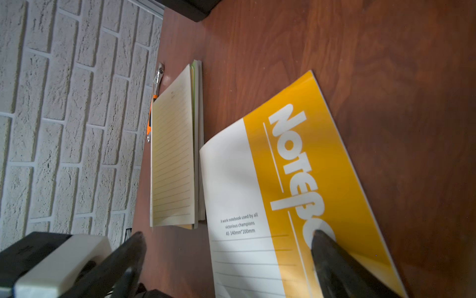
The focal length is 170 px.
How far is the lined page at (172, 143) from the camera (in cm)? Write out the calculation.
Physical span ~ 19.8 cm
Endpoints: (172, 82), (172, 224)
Span in the image = 224 - 82 = 142 px
Distance from the camera = focal length * physical span / span in the image = 170 * 19.8 / 142 = 23.7 cm
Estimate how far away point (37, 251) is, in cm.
8.7
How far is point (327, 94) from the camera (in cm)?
10.3
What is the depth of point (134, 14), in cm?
55.0
